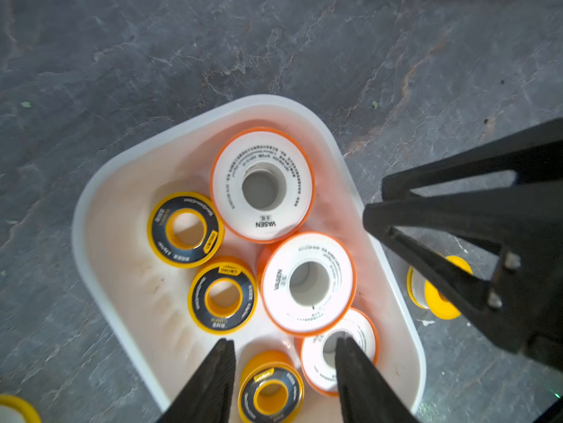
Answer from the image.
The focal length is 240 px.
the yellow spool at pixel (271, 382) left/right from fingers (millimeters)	11 left
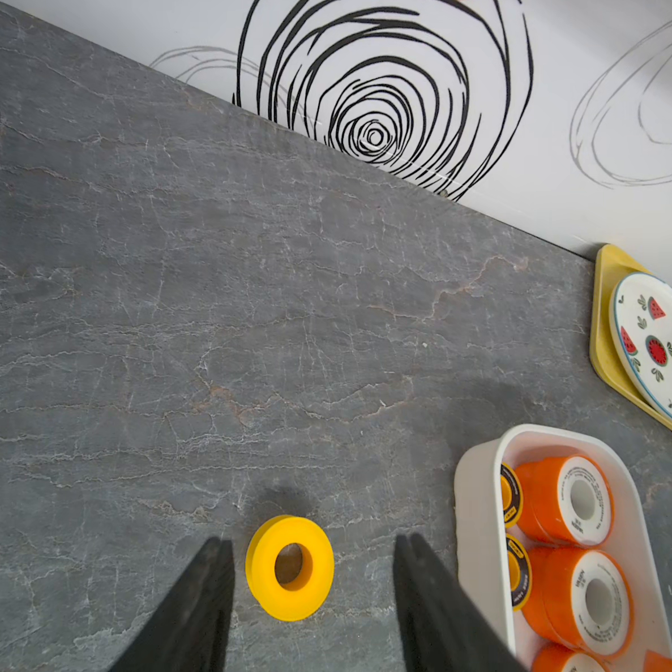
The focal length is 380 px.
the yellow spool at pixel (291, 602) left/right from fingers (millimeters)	14 left
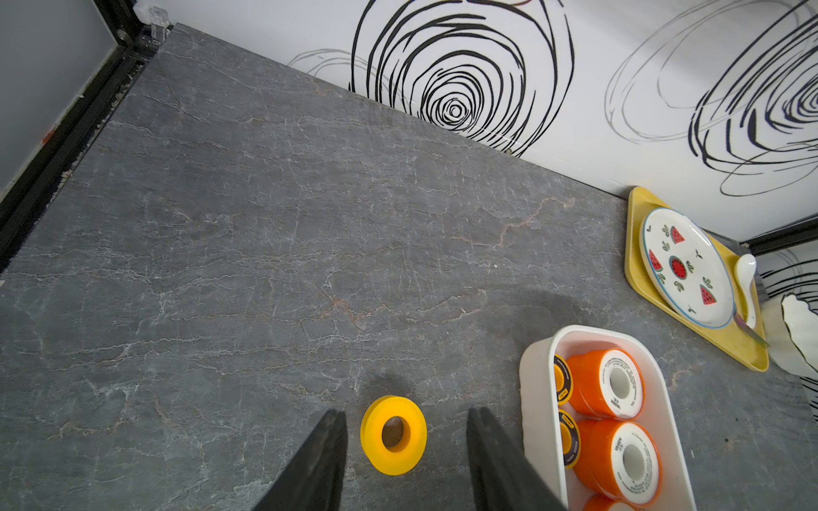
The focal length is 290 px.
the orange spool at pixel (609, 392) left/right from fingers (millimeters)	225 right
